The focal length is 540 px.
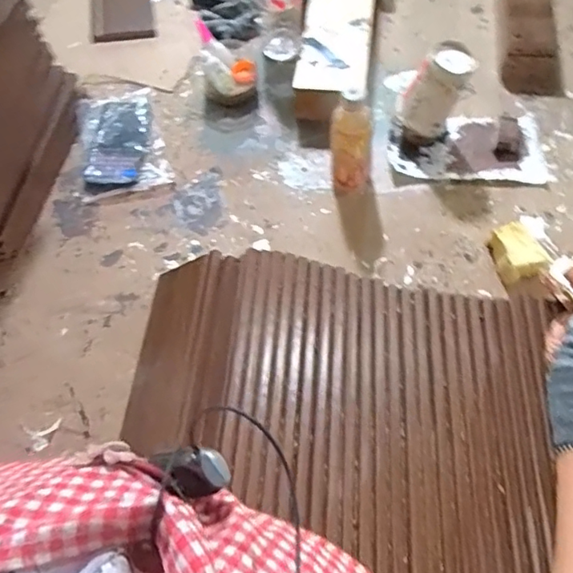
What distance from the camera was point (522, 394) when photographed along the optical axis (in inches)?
21.06

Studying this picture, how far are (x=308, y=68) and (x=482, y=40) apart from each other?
0.38 metres

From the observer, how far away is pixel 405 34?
978 mm

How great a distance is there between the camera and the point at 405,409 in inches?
21.37

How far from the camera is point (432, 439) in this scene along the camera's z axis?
529 millimetres

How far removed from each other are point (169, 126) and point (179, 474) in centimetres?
71.7

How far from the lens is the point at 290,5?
853 mm

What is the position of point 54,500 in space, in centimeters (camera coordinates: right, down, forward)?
(-10.6, 9.6, 26.1)

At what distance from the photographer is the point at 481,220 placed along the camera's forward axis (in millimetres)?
766

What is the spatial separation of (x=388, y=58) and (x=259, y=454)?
0.72 meters

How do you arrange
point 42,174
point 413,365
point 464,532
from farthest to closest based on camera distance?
1. point 42,174
2. point 413,365
3. point 464,532

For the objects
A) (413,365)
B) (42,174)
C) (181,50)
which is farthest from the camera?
(181,50)

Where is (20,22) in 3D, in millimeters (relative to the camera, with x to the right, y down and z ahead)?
(-379, -375, 728)

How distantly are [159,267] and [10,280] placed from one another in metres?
0.21

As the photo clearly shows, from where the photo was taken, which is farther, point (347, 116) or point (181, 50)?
point (181, 50)

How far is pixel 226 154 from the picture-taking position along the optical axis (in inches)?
33.63

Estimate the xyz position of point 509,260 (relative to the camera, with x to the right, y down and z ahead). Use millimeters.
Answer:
(283, -34, 679)

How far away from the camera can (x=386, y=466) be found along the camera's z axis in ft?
1.71

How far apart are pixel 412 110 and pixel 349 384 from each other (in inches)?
17.04

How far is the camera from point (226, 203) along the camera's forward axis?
80.8 cm

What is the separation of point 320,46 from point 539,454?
0.67 meters

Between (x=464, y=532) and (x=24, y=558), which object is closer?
(x=24, y=558)
